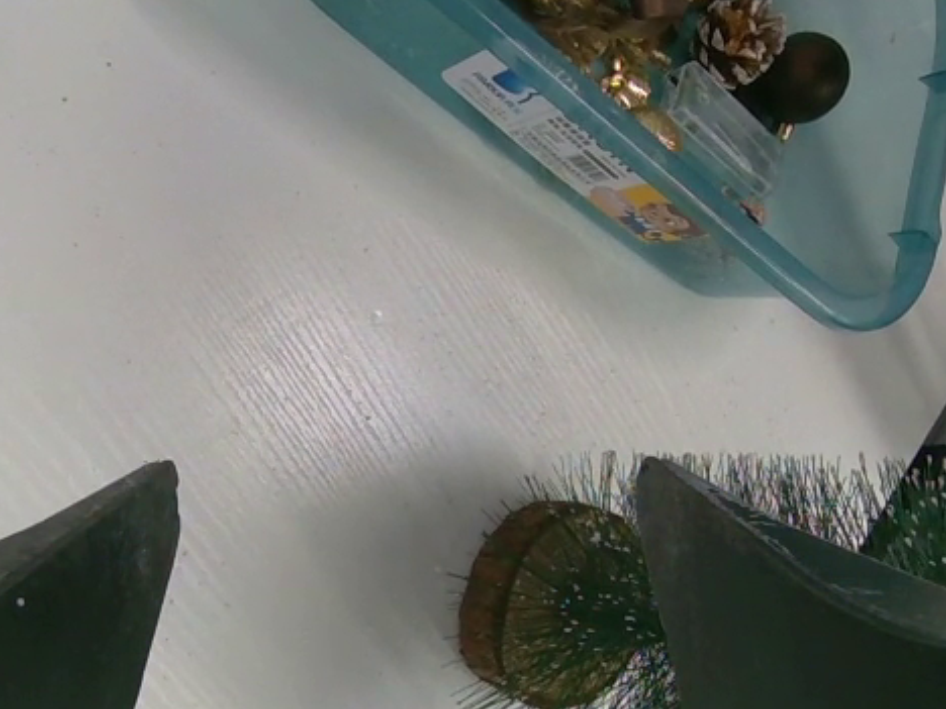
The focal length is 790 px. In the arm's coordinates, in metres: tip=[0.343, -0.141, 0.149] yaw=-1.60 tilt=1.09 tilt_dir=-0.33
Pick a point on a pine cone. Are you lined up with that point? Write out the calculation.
Pine cone: pixel (738, 43)
Where the gripper would land, going straight down: (215, 472)
Offset right in the image ≈ 0.249 m
Offset up in the image ≈ 0.211 m
Image right, in the arm's axes = (cos(yaw), sin(yaw)) = (cos(-1.60), sin(-1.60)) = (-0.029, -1.000)
Image up, in the arm's axes = (-sin(yaw), cos(yaw)) = (1.000, -0.029)
Move = offset right × image right + offset up × image up = 0.249 × (-0.029, -1.000) + 0.211 × (1.000, -0.029) = (0.204, -0.255) m
New position = tip + move = (0.343, -0.141) + (0.204, -0.255) = (0.547, -0.396) m
Distance to move = √(0.204² + (-0.255)²) = 0.327 m
Lined up (within 0.02 m)? 0.327 ≥ 0.02, so no
